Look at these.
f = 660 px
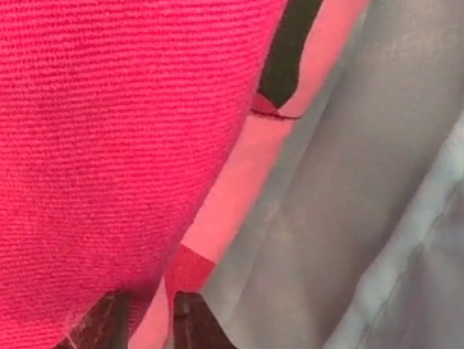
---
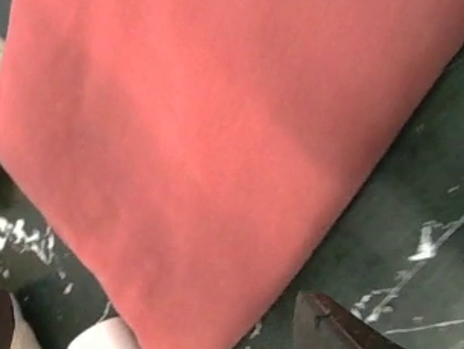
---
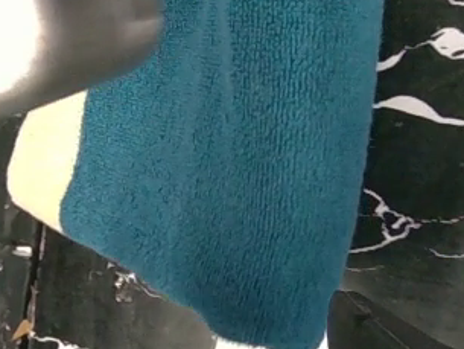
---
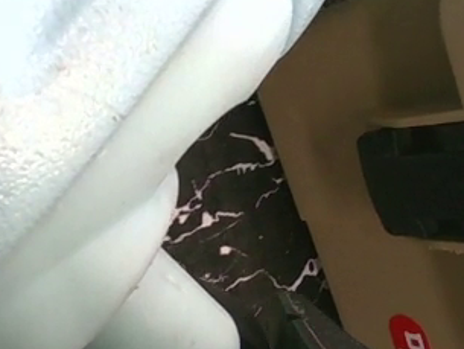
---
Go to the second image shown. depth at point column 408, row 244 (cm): 21.7
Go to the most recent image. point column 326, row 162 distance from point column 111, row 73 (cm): 28.2
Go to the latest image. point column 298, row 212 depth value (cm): 40.3
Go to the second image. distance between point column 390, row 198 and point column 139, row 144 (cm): 10.2
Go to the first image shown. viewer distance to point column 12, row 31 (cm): 11.3
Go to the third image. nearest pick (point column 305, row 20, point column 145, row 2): point column 145, row 2
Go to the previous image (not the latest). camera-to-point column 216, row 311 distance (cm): 19.1
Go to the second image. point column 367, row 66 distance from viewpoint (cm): 19.8
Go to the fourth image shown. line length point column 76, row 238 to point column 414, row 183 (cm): 21.7
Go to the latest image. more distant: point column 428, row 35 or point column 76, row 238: point column 428, row 35
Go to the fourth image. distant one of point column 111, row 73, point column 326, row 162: point column 326, row 162
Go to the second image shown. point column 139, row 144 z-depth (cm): 26.5
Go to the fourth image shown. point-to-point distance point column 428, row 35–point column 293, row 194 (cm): 13.9
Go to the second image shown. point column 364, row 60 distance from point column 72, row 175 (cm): 14.8
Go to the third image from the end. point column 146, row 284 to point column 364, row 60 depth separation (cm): 6.9
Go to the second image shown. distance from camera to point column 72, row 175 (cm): 29.2
